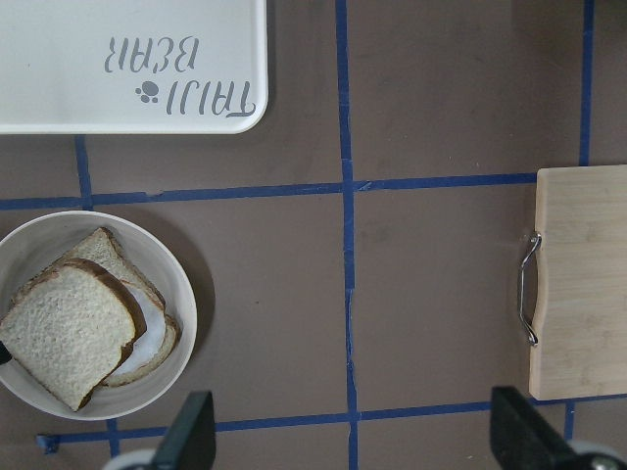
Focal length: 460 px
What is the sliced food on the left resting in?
The slices of bread are resting in a round white bowl.
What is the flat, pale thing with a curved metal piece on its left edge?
It is a light wooden board with a metal handle.
How far into the scene is the plate @ [183, 306], counting from the camera? Tell me briefly.
The plate @ [183, 306] sits 17 inches from the camera.
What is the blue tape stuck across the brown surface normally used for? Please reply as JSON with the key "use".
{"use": "marking off areas or masking surfaces"}
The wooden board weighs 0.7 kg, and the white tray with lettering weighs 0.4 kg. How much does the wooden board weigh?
0.7 kg
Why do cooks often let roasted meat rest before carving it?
Resting helps the meat hold on to its juices when it is cut.
